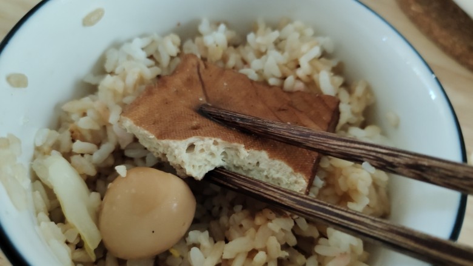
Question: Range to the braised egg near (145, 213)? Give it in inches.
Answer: 7.2 in

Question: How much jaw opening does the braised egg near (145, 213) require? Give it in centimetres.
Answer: 2.4 cm

